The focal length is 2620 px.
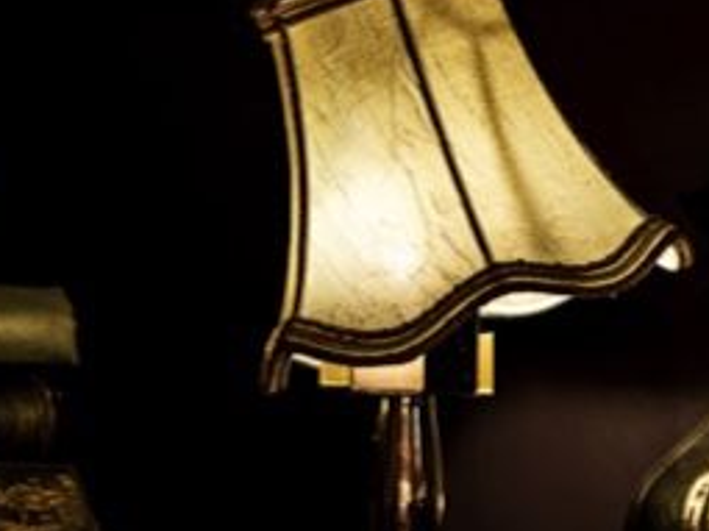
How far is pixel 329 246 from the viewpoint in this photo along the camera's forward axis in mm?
1096

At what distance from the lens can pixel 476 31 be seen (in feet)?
3.69

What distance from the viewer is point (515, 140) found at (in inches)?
43.6

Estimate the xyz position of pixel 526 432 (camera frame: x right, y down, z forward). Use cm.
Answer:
(9, 9, 140)

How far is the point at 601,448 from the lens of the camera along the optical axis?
1.39 metres

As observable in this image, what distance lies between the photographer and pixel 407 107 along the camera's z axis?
111cm

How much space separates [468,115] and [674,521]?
0.21 meters

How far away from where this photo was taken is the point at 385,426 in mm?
1143

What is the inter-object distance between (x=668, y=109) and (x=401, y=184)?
0.34 m

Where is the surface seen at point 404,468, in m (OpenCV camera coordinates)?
(0.02, 0.09, 1.13)

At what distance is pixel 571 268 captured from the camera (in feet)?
3.50

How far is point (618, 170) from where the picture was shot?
4.55 ft

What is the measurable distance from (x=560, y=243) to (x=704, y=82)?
340 mm

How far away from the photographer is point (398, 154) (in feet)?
3.60

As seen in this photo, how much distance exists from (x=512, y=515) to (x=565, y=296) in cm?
35

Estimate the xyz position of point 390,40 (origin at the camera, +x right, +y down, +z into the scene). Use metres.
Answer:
(0.02, -0.10, 1.12)

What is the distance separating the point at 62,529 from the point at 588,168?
282 millimetres
